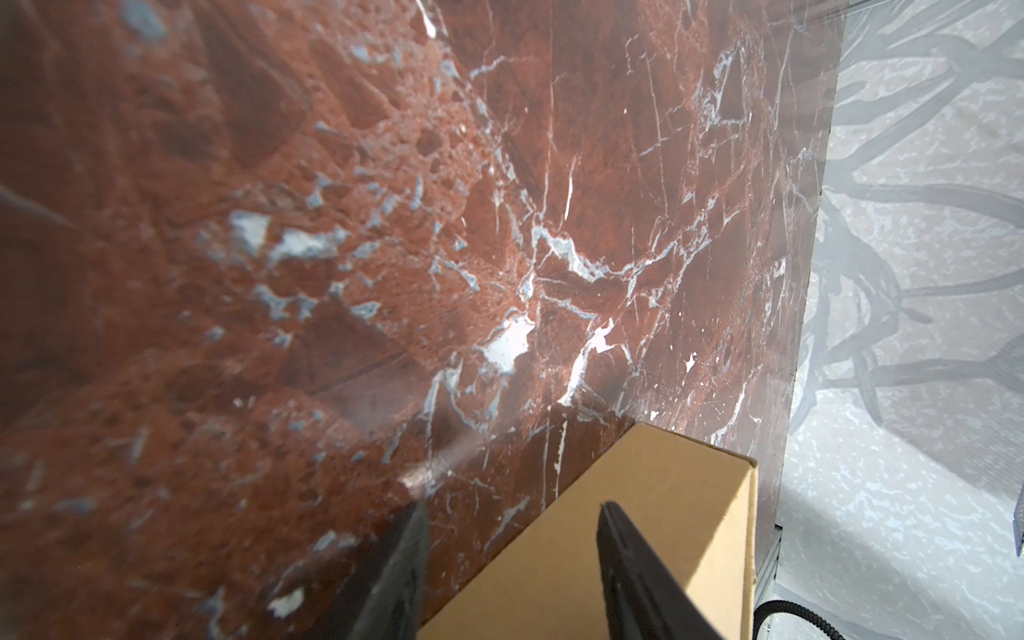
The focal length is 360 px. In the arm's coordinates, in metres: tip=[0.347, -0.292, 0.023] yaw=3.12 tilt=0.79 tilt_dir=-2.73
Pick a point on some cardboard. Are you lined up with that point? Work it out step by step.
Cardboard: pixel (684, 487)
Spot straight below the gripper: (464, 492)
Error right in the image ≈ 0.076 m
Error up in the image ≈ -0.015 m
Image right, in the arm's axes = (cos(yaw), sin(yaw)) = (cos(3.12), sin(3.12)) = (-1.000, 0.022)
Image up, in the arm's axes = (-sin(yaw), cos(yaw)) = (-0.022, -1.000)
Move = error right * image right + error up * image up = 0.076 * (-1.000, 0.022) + (-0.015) * (-0.022, -1.000) = (-0.076, 0.017) m
Target = tip + move = (0.347, -0.292) + (-0.076, 0.017) = (0.271, -0.275) m
Length of the move = sqrt((-0.076)^2 + 0.017^2) = 0.078 m
Lined up (within 0.02 m)? 0.078 >= 0.02, so no
